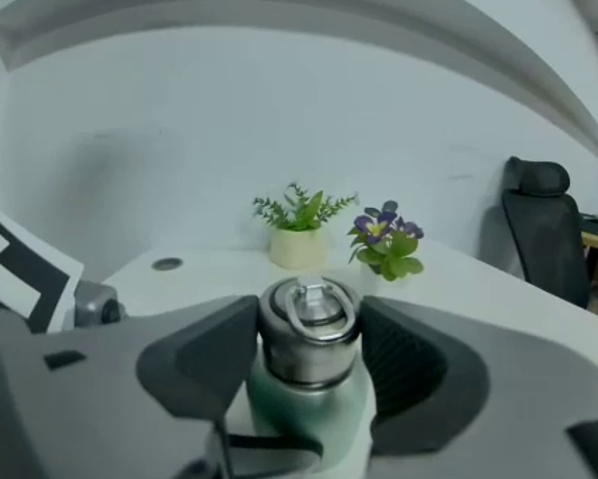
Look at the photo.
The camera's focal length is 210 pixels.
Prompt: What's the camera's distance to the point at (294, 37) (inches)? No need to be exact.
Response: The depth is 15 inches.

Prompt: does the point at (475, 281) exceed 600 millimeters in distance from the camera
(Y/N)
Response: N

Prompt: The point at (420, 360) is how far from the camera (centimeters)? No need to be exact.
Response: Maybe 7 centimeters.

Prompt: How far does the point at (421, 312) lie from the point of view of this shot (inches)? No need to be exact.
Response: It's about 4 inches away.

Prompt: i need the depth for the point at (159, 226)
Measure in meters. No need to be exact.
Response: The depth is 0.49 meters.

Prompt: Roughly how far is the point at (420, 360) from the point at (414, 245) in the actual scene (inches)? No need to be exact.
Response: That's roughly 8 inches.

